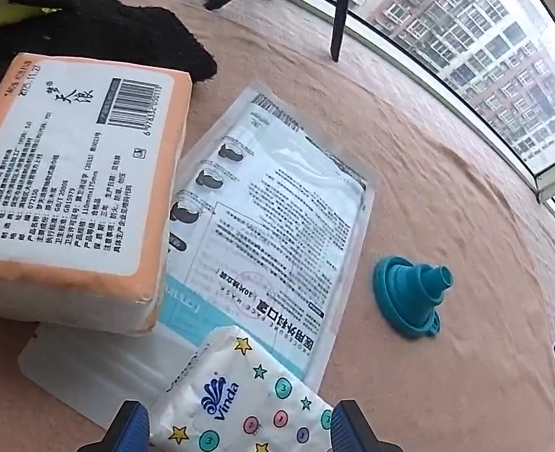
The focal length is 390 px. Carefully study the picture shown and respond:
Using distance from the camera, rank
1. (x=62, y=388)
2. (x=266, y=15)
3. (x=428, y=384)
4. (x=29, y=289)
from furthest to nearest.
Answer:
1. (x=266, y=15)
2. (x=428, y=384)
3. (x=62, y=388)
4. (x=29, y=289)

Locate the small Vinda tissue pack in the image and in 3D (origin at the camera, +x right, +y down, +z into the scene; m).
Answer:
[250,441], at (-0.009, 0.077, 0.126)

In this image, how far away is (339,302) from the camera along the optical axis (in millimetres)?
216

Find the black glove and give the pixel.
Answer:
(97, 30)

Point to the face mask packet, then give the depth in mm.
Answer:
(269,227), 206 mm

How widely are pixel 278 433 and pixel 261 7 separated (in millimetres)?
477

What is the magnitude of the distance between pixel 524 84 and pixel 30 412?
0.92m

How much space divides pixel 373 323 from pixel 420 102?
469mm

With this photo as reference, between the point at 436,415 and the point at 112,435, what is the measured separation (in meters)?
0.24

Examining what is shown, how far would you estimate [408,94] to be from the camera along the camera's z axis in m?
0.57

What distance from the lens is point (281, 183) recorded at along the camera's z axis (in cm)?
23.0

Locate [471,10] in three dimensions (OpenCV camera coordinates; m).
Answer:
(0.340, -0.394, 0.552)

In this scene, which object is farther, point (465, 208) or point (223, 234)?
point (465, 208)

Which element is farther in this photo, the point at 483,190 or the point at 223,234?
the point at 483,190

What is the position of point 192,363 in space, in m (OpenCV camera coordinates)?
(-0.032, 0.051, 0.138)

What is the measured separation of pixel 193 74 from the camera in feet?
0.82

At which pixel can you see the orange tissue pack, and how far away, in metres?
(59, 202), 0.112 metres

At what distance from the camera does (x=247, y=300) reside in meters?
0.18

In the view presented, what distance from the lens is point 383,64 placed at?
1.938 ft

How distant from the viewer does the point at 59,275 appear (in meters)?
0.10

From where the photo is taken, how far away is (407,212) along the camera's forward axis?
35.5 centimetres
